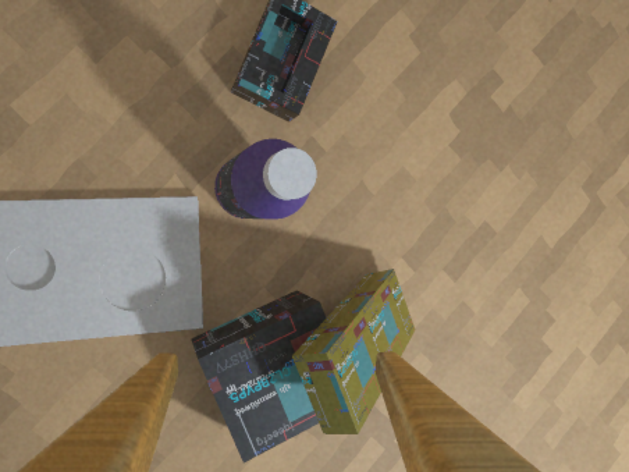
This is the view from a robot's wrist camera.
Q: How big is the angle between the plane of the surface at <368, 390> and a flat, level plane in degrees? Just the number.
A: 42
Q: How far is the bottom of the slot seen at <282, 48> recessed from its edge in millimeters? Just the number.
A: 18
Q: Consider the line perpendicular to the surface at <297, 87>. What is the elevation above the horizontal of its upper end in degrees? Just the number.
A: 89
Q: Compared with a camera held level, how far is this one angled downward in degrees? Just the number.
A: 70
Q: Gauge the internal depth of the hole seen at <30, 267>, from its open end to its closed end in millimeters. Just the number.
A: 6
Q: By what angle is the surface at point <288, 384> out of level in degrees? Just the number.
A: 0
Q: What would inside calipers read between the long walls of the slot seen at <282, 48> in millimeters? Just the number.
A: 29
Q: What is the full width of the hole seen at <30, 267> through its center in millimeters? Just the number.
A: 36
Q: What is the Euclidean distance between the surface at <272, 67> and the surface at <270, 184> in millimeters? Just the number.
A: 173
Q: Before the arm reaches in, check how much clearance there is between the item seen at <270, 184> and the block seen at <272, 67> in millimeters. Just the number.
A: 43
